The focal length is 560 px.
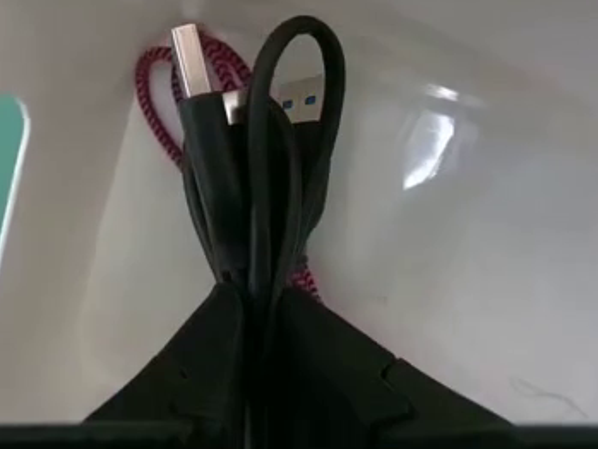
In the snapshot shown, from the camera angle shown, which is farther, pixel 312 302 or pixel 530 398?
pixel 530 398

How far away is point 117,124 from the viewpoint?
6.74 inches

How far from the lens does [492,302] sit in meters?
0.180

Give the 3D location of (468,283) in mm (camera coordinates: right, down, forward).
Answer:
(51, 18, 180)

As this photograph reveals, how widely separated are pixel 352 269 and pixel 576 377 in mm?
74

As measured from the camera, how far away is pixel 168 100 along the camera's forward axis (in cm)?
17.2

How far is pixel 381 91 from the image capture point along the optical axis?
0.570 feet

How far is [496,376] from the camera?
0.595 feet

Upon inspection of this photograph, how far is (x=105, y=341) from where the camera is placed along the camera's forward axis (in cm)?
18.3

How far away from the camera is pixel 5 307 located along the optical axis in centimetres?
14.7

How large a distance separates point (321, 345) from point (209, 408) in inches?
0.94

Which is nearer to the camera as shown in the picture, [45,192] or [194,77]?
[194,77]

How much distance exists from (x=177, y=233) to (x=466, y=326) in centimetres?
9.5

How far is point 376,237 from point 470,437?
13.7 centimetres

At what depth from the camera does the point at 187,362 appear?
0.233ft

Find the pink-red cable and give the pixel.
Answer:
(144, 95)

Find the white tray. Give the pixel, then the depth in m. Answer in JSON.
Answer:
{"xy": [549, 105], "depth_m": 0.170}

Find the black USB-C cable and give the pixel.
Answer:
(257,156)

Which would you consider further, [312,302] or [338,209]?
[338,209]

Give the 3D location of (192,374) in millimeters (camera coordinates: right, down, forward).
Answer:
(-13, 19, 68)
